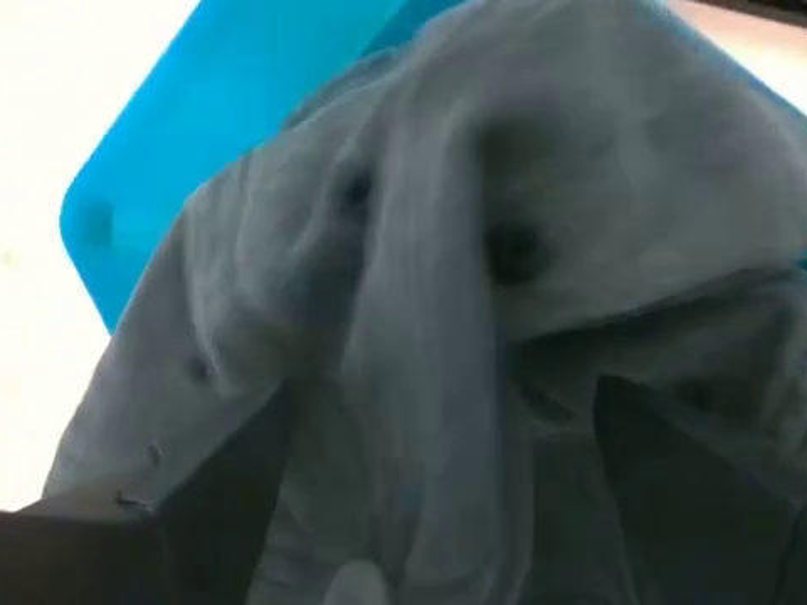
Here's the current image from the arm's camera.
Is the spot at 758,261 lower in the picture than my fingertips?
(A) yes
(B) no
(B)
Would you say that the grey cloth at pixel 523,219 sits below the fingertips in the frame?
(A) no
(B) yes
(A)
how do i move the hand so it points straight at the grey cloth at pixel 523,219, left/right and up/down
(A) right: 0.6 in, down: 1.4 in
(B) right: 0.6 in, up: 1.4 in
(B)
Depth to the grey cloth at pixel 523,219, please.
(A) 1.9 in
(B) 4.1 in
(B)
